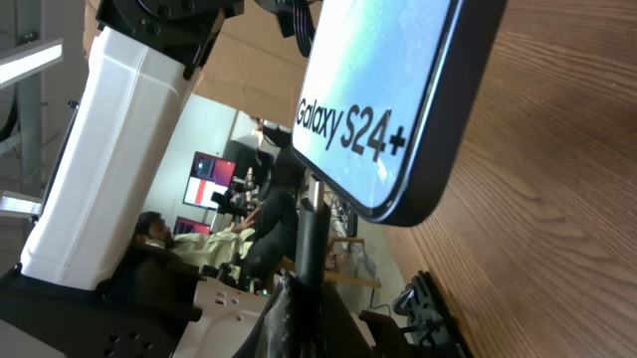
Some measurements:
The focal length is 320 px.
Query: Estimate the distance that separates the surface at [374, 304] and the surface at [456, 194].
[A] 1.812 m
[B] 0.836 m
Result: A
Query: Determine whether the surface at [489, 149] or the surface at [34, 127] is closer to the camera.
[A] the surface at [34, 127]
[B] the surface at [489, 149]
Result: B
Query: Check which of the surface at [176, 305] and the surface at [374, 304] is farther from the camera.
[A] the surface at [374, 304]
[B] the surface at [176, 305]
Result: A
